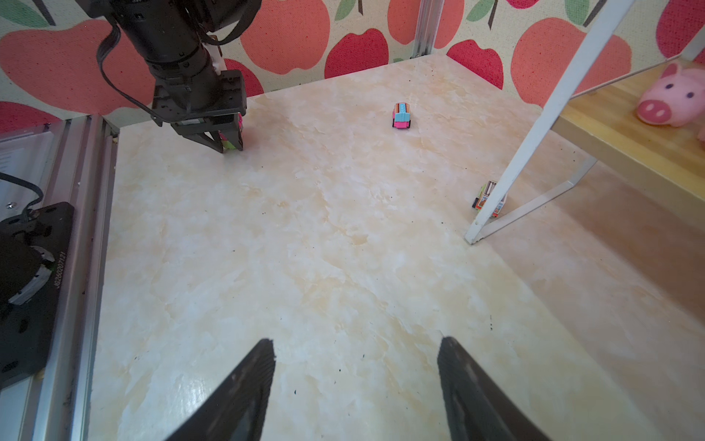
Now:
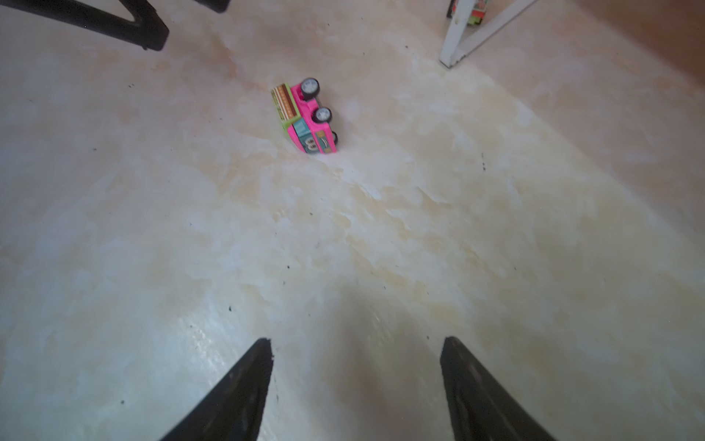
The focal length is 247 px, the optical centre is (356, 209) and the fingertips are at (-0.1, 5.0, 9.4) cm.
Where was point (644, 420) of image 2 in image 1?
out of view
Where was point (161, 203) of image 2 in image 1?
[265, 298]
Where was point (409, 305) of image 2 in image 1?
[424, 431]
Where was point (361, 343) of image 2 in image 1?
out of view
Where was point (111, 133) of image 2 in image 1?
[245, 242]
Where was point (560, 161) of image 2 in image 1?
[552, 337]
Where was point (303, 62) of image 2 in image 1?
[371, 220]
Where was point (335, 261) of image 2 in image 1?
[373, 375]
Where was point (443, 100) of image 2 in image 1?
[465, 268]
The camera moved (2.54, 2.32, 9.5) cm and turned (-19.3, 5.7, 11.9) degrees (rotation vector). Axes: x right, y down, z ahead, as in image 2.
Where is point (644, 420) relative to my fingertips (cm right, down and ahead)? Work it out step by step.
Match in image 1: out of view, so can't triangulate
Estimated depth: about 13.5 cm
Right of the camera: about 15.8 cm
Down from the camera: about 10.8 cm
From the fingertips = (right, down, depth) - fingertips = (15.8, 10.8, 13.5) - (-0.1, 5.0, 9.4) = (15.9, 5.8, 4.1) cm
Between the fingers? no
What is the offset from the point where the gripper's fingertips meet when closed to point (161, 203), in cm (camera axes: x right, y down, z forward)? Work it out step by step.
Match in image 1: (265, 298)
Lens distortion: small
With the camera's turn undone = (265, 298) rotated by (19.3, -5.7, -11.9) degrees = (255, 232)
Disparity in x = 255 - 161 = 94 px
Pixels from centre = 255 - 356 = -101 px
Depth = (focal length * move right - pixels from centre * move ahead) / disparity = (247 * 2.54 - (-101) * 9.5) / 94 = (627.38 - (-959.5)) / 94 = 1586.88 / 94 = 16.9 cm
Right of the camera = (x - centre x) * depth / focal length = (161 - 356) * 16.9 / 247 = -13.3 cm
Down from the camera = (y - centre y) * depth / focal length = (203 - 209) * 16.9 / 247 = -0.4 cm
From the fingertips = (right, down, depth) - fingertips = (-13.3, -0.4, 16.9) - (-0.1, 5.0, 9.4) = (-13.2, -5.4, 7.5) cm
Between the fingers? no
